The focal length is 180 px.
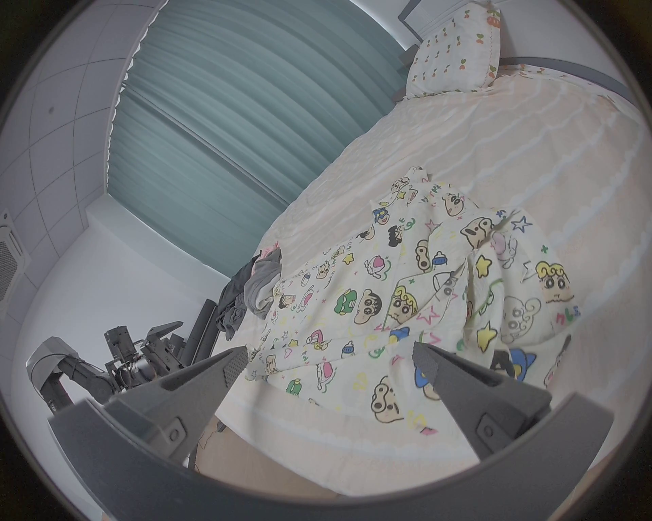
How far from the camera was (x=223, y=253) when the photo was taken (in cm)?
219.5

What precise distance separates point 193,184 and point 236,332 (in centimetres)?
172.6

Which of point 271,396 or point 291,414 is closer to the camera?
point 291,414

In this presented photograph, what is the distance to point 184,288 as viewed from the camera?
204.1cm

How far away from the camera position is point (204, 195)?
1.614 metres

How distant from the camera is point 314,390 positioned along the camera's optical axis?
0.226 m

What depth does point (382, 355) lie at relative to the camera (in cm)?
18.3

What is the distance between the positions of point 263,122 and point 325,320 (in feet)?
5.280

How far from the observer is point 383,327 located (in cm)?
20.5

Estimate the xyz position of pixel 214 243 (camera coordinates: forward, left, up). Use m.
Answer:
(2.074, 1.454, 0.233)

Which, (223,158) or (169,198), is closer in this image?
(223,158)

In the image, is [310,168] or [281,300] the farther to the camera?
[310,168]

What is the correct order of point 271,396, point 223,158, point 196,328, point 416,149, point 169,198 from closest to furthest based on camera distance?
point 271,396 → point 416,149 → point 223,158 → point 169,198 → point 196,328

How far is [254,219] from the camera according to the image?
6.034 feet

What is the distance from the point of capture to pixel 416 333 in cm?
16.3

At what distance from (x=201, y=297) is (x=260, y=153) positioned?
6.800 ft

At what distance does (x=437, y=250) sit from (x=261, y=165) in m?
1.676

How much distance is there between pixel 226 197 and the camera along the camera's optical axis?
165.1 cm

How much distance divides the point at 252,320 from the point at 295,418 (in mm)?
459

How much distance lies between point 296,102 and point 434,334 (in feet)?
5.390

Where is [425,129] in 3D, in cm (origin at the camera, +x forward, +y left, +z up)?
(40.7, -30.0, 39.7)

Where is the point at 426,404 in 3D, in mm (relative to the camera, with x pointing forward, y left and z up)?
(120, -93, -132)

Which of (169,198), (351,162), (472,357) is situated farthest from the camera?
(169,198)
